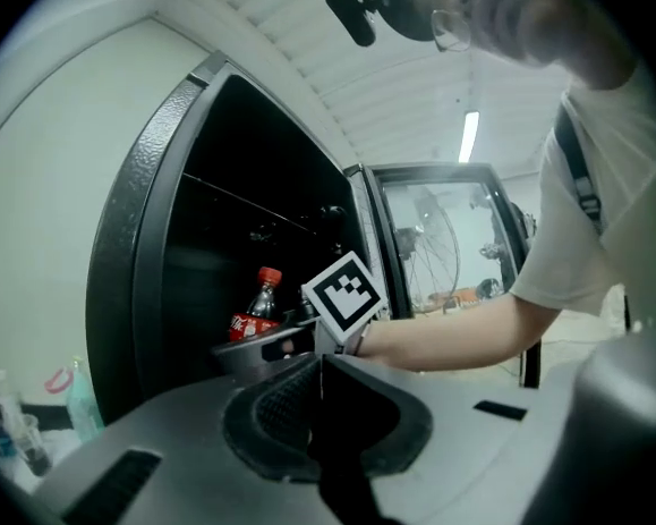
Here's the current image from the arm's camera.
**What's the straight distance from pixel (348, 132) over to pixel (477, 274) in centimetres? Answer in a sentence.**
The distance from pixel (348, 132) to pixel (477, 274) is 265.7 cm.

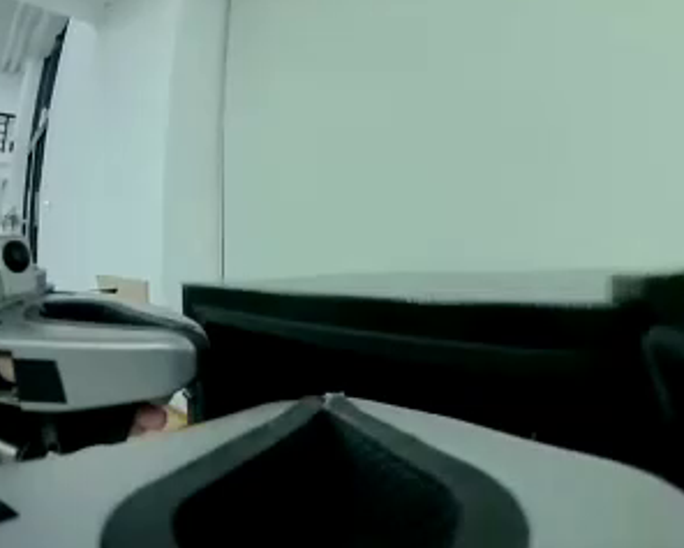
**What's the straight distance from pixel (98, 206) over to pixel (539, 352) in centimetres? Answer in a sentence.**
The distance from pixel (98, 206) to pixel (539, 352) is 181.4 cm.

